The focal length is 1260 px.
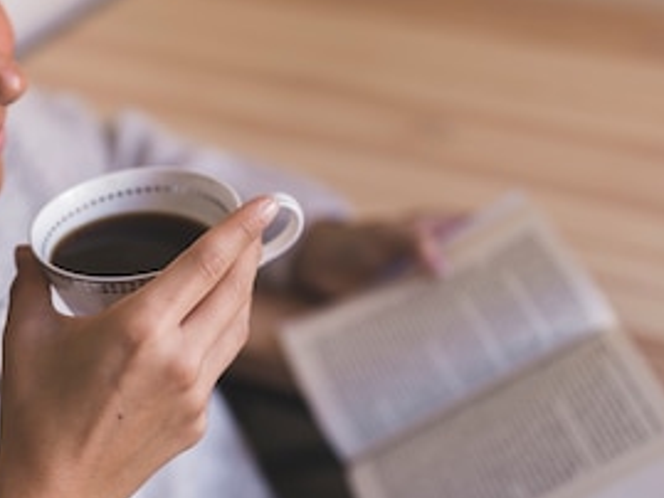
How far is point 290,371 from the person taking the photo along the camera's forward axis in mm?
1059

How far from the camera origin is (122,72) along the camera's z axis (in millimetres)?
1405

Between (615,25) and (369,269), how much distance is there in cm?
54

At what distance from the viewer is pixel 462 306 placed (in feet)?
3.56

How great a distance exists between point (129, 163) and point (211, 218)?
492 mm

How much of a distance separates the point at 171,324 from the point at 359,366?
0.49 m

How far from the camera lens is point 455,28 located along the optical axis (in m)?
1.49

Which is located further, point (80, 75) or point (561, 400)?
point (80, 75)

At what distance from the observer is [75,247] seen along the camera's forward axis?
66 centimetres

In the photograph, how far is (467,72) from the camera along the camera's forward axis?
55.3 inches

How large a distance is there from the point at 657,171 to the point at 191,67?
0.51 meters

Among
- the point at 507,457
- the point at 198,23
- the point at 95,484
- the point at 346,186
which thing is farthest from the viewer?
the point at 198,23

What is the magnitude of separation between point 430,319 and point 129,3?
2.23ft

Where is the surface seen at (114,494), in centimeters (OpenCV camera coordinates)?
(-11, 12, 60)

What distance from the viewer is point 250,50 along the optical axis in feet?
4.77

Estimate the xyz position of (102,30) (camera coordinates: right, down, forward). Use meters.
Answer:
(-0.27, -0.26, 1.49)

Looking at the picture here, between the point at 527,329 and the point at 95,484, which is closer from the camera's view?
the point at 95,484

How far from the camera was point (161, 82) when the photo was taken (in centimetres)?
139

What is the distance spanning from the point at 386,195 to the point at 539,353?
0.25 m

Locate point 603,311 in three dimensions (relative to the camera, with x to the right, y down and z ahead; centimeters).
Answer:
(21, 5, 104)

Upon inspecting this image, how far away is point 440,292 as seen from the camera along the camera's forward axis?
1.10m

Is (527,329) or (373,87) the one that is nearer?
(527,329)

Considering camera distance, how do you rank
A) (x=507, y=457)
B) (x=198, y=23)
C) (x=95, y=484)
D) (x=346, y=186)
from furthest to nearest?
1. (x=198, y=23)
2. (x=346, y=186)
3. (x=507, y=457)
4. (x=95, y=484)
